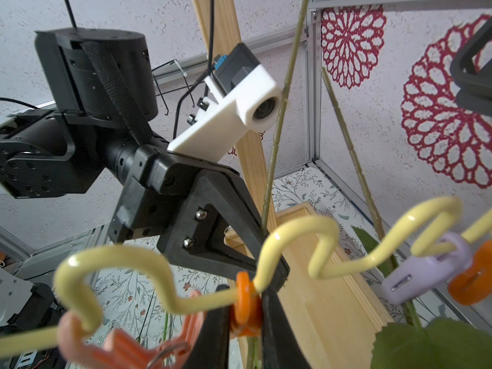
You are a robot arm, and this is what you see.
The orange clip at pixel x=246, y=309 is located 0.019 metres from the end effector's fingertips.
